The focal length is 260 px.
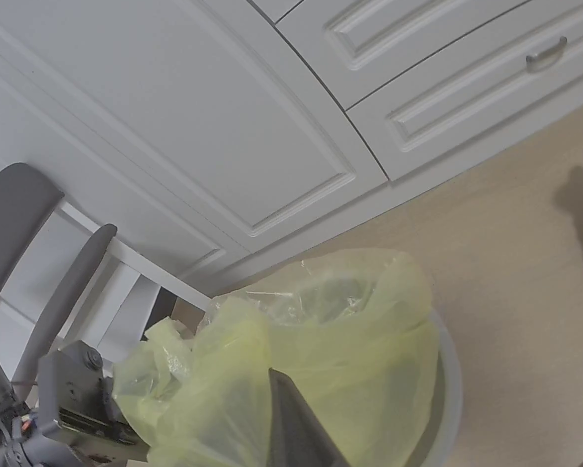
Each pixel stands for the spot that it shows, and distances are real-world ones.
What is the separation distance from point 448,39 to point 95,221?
0.93m

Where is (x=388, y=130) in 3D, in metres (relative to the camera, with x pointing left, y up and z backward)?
(-0.181, 0.187, -0.446)

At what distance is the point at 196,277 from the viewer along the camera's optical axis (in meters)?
0.81

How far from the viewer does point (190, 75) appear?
1.237 feet

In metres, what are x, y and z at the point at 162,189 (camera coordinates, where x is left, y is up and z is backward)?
(0.301, 0.107, -0.552)

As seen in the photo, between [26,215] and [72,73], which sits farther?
[26,215]

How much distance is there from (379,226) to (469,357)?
1.120 ft

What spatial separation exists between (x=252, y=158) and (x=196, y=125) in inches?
5.05

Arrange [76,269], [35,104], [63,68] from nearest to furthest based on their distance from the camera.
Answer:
[76,269]
[63,68]
[35,104]

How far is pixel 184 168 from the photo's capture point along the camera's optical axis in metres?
0.51

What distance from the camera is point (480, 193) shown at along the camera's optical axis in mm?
454

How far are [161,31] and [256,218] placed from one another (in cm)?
43.5

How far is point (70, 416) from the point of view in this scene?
8.1 cm

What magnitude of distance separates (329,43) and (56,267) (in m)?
1.07

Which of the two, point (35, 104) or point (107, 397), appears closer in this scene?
point (107, 397)

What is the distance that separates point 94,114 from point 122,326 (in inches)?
31.20

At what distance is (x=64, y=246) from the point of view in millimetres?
743

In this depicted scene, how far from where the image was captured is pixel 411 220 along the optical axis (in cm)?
53.8

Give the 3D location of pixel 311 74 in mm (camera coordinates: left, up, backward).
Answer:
(-39, 257, -382)

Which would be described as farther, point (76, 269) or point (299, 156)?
point (299, 156)

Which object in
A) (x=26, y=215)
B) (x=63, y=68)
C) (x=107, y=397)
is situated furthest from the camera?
(x=26, y=215)

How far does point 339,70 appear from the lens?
375 mm

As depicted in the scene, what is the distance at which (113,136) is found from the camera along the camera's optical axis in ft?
1.47
